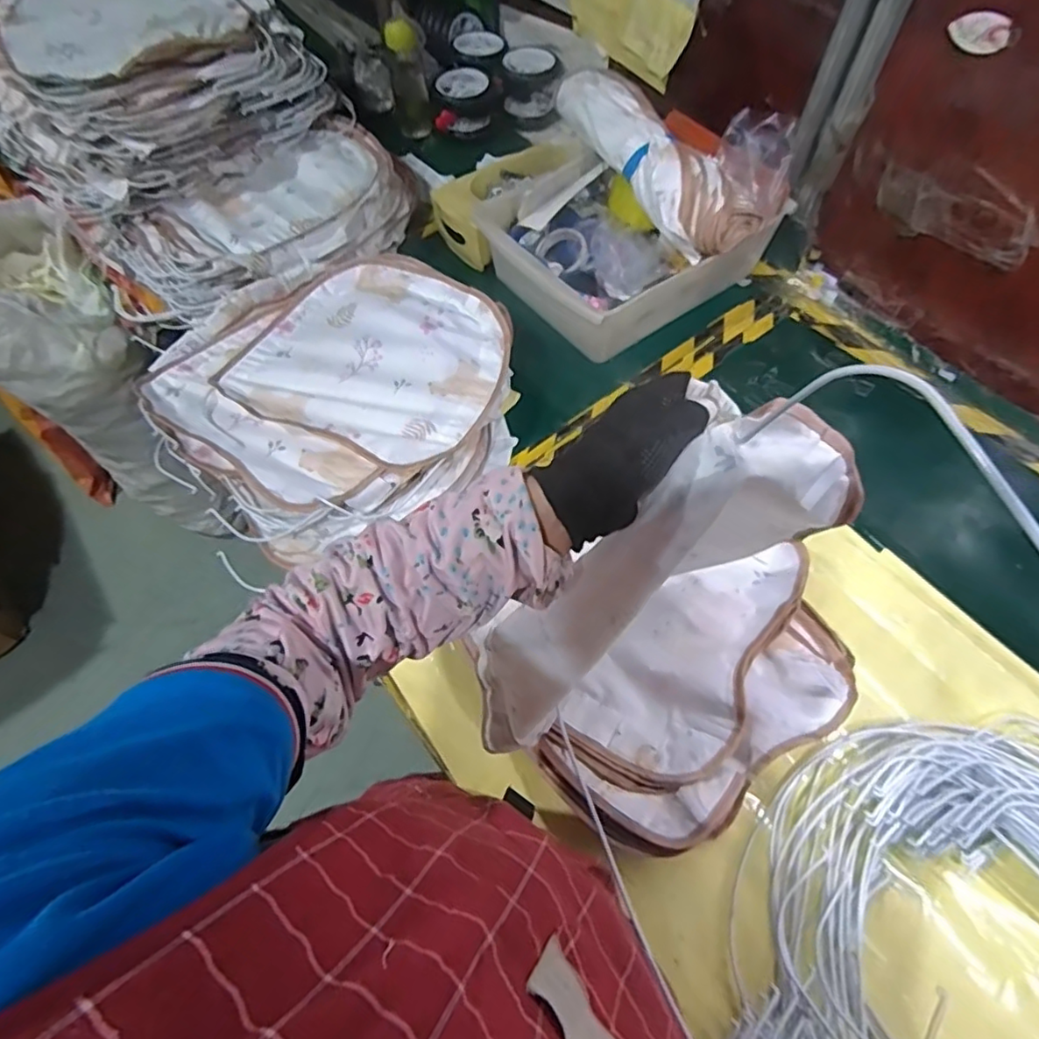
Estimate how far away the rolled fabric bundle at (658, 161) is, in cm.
95.0
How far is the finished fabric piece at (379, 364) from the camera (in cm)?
89.0
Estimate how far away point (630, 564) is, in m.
0.441
